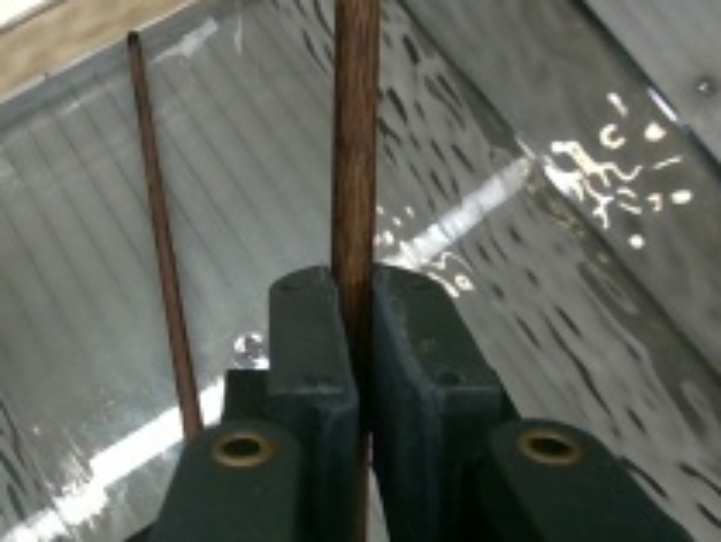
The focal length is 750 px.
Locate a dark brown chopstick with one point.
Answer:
(357, 70)

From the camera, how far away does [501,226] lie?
0.695 ft

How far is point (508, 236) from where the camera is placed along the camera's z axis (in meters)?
0.211

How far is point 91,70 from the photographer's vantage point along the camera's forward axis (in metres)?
0.265

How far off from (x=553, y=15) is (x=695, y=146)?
2.07 inches

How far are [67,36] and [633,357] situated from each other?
0.686 ft

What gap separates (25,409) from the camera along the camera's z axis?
22.3cm

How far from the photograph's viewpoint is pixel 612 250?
175 millimetres

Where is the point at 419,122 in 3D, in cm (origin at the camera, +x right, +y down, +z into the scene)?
(1.6, -4.3, 22.1)

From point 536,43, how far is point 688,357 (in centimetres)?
9.9

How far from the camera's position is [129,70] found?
0.266 meters

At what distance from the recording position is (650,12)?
29.0 centimetres

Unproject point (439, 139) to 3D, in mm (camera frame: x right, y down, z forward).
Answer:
(22, -37, 215)

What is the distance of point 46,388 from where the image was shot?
226mm

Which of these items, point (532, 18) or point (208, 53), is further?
point (208, 53)

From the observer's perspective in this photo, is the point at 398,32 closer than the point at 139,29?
Yes

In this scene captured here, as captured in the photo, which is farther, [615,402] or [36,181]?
[36,181]

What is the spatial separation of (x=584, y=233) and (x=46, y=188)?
17.5 centimetres
